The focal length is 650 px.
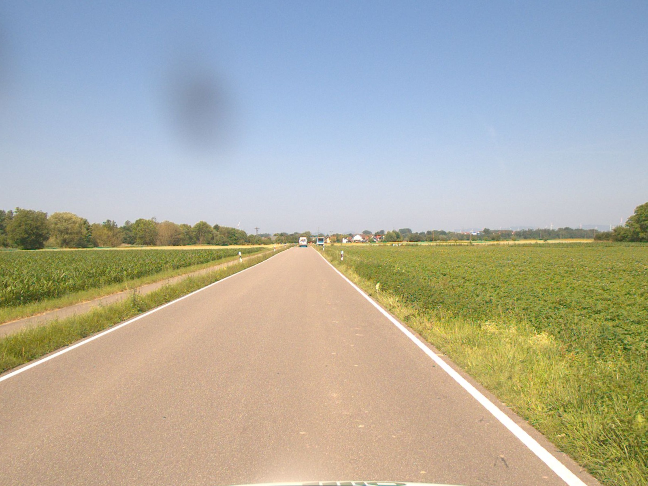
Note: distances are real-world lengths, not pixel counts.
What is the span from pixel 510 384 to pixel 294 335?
4756mm

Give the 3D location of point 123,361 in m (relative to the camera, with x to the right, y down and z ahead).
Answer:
(-2.76, 1.55, 9.00)

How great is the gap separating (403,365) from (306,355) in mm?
1363

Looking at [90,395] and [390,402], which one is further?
[90,395]

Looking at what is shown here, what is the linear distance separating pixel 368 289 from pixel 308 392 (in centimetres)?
1446

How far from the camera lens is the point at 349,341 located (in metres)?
10.2

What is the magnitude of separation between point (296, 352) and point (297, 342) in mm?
935

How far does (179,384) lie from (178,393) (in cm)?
35

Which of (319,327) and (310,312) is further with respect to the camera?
(310,312)

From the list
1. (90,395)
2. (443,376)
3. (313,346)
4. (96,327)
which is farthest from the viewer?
(96,327)

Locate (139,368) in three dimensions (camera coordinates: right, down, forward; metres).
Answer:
(-2.35, 1.53, 8.35)

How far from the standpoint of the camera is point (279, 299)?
17.9m

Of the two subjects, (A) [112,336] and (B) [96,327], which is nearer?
(A) [112,336]

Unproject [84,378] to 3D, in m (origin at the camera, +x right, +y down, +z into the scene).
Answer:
(-2.90, 1.56, 7.91)

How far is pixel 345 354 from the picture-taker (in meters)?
9.07

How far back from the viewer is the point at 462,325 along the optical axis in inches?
412

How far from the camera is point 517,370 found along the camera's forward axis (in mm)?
7227

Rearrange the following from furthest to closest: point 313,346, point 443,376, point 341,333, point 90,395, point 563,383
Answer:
point 341,333 → point 313,346 → point 443,376 → point 90,395 → point 563,383

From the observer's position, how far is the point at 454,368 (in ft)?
26.3

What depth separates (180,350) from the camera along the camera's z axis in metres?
9.73

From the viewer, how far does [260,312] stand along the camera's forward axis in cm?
1444

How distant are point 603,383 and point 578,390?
0.30 meters

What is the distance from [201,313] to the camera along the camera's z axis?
49.6 feet
